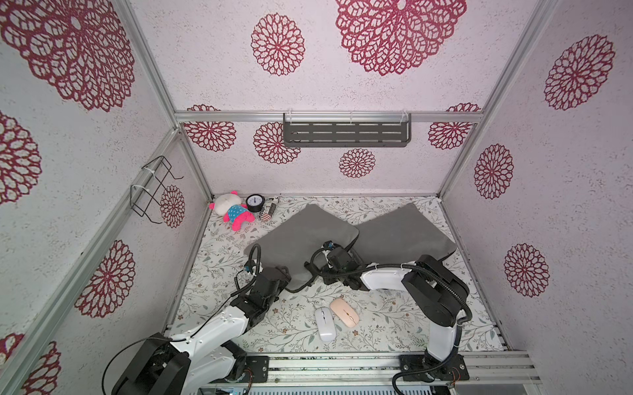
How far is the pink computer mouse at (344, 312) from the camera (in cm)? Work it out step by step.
Opposite edges: (332, 299), (356, 326)
Actual span ≈ 12.1 cm
Span in pixels = sqrt((356 - 332)^2 + (326 - 299)^2) = 36 px
Focal length ≈ 250 px
Distance = focal length * actual span / span in pixels = 250 * 12.1 / 36 = 84.0 cm
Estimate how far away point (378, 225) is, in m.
1.098
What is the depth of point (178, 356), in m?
0.430
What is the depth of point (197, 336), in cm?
48.8
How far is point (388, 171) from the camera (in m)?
1.180
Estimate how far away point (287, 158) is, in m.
1.118
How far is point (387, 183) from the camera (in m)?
1.239
